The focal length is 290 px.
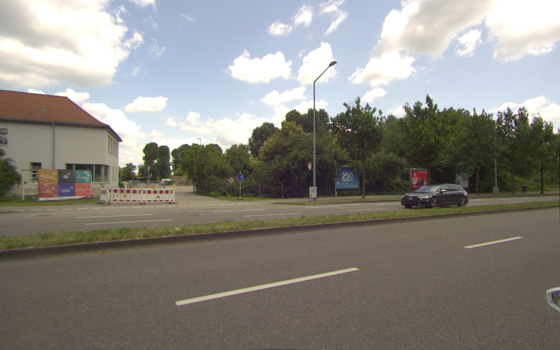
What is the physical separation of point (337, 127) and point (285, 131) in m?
10.6

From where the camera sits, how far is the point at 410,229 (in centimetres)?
803

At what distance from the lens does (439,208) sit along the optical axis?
11649 millimetres

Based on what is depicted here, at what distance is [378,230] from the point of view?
781cm

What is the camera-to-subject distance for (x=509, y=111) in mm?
41070

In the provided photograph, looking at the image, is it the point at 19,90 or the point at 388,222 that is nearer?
the point at 388,222

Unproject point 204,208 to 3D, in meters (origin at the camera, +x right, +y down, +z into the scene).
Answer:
(-4.12, 1.62, 15.27)

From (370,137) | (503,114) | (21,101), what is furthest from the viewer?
(503,114)

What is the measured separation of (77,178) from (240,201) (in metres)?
16.2

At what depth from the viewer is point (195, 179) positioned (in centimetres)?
4706

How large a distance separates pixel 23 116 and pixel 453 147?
168 ft

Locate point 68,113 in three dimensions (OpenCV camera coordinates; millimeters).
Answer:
(-26202, -7496, 35294)

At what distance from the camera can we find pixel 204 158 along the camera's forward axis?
39.0 m

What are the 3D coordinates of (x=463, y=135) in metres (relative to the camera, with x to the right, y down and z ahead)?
(23.46, -5.14, 37.08)

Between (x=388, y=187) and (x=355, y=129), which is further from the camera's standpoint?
(x=388, y=187)

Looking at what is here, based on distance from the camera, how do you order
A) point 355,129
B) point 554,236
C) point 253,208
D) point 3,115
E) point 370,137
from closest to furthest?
1. point 554,236
2. point 253,208
3. point 370,137
4. point 355,129
5. point 3,115

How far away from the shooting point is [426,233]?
7.65m

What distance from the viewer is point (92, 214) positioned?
12.2m

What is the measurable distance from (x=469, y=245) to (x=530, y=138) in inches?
1743

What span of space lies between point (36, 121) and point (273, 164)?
27.5m

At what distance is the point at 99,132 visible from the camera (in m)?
35.1

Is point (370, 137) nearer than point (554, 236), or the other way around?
point (554, 236)

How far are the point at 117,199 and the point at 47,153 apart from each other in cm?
1813
